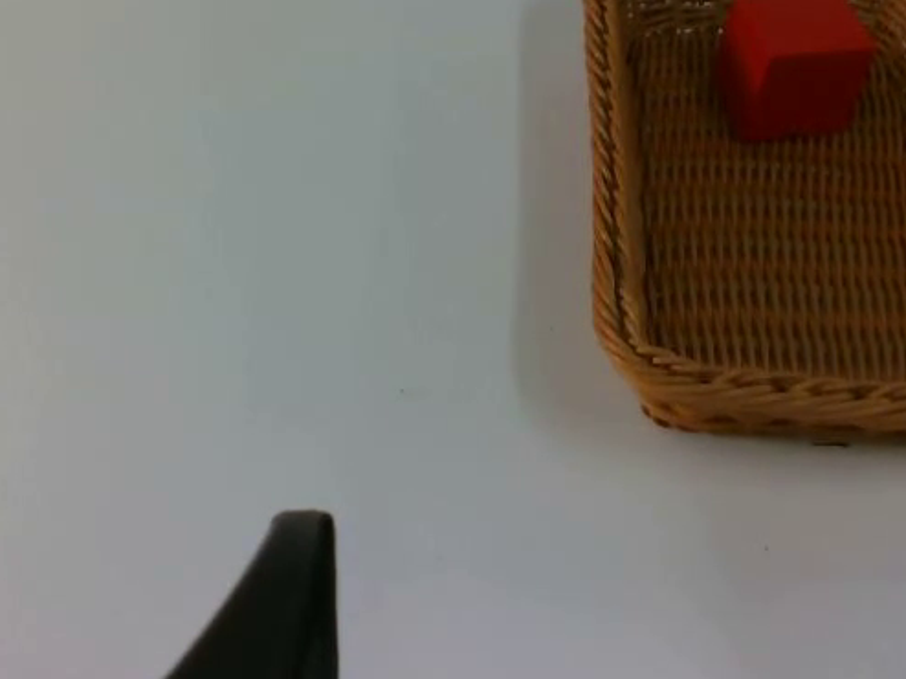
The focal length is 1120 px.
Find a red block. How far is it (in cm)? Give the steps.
Location: (796, 50)
Edge pixels: (718, 69), (873, 54)
Span in the image = sqrt((873 - 718)^2 + (69 - 54)^2) = 156 px
True span ≈ 6.9 cm
Depth = focal length * true span / span in the image = 1120 * 6.9 / 156 = 49.5 cm
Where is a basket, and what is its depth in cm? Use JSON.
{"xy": [769, 276], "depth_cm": 48.3}
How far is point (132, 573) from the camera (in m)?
0.421
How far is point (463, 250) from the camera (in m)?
0.516
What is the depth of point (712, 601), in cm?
40.8
